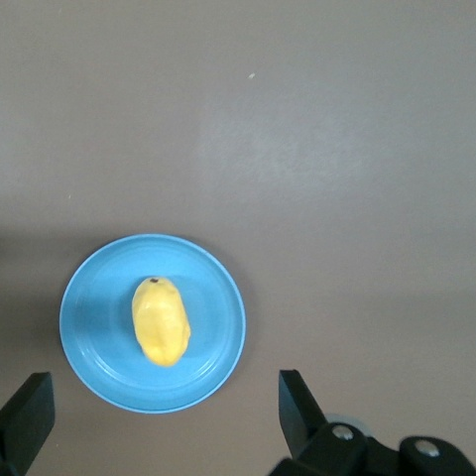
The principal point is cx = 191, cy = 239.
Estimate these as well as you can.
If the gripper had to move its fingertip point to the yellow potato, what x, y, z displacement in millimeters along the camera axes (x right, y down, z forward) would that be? (-18, 18, 199)
